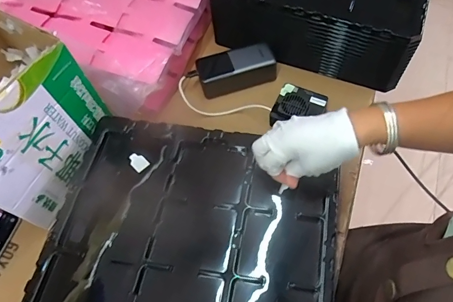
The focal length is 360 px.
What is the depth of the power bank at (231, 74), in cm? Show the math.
Edge pixels: (199, 81), (275, 58)
Real size ≈ 13.7 cm
Apparent size = √((275 − 199)² + (81 − 58)²) = 79 px
Depth = focal length × real size ÷ apparent size = 360 × 13.7 ÷ 79 = 62.4 cm
